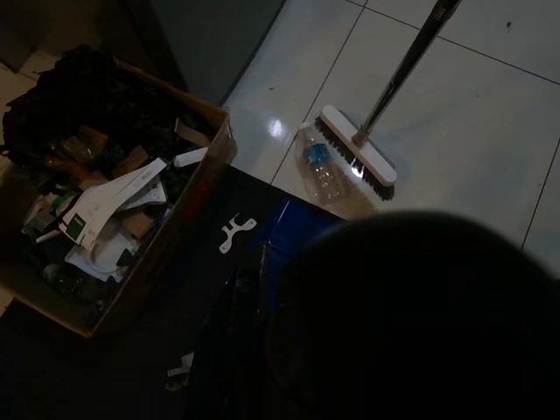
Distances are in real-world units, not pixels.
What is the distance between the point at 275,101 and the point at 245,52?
134 millimetres

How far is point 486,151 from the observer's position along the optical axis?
0.831 meters

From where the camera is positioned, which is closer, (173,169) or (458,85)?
(173,169)

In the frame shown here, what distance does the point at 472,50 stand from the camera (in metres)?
0.884

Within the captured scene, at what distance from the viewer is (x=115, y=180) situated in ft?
1.987

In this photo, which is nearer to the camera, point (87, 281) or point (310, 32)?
point (87, 281)

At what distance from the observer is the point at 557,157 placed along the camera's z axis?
827 mm

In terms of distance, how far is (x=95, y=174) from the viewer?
624mm

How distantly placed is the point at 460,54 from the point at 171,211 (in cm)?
80.7

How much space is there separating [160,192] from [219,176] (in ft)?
0.563

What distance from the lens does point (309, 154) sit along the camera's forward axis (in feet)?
2.674

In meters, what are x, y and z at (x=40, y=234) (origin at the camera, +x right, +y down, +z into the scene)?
(-0.435, 0.041, 0.638)

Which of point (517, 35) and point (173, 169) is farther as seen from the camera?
point (517, 35)

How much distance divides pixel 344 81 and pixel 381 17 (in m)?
0.215

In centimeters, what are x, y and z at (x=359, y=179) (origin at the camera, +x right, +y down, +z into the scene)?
(18.8, -7.4, 82.3)

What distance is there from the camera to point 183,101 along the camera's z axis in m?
0.690

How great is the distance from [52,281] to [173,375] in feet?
0.986

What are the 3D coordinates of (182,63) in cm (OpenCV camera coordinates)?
(-16.5, -25.5, 60.1)

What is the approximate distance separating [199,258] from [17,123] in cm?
40.7

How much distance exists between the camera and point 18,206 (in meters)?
0.651

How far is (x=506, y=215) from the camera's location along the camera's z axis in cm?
79.9
